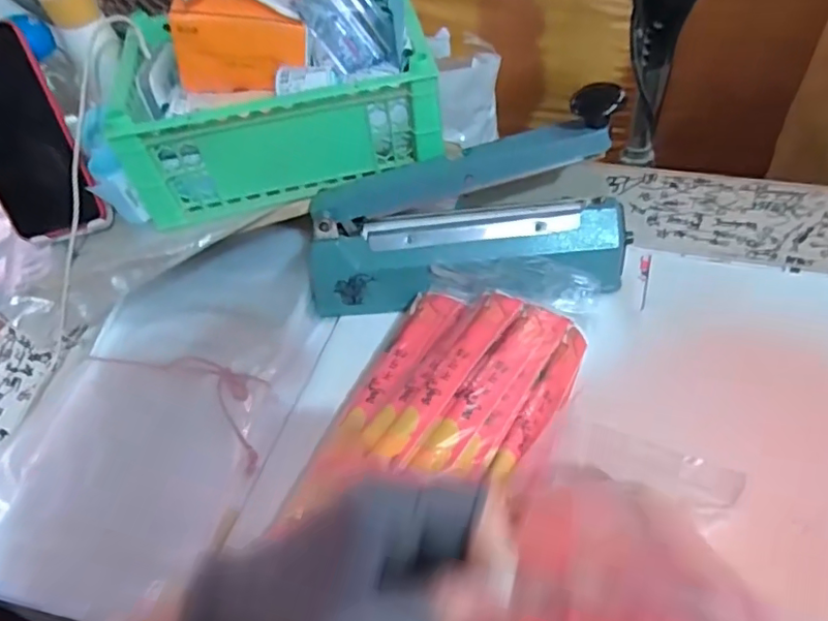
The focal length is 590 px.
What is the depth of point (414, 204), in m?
0.518
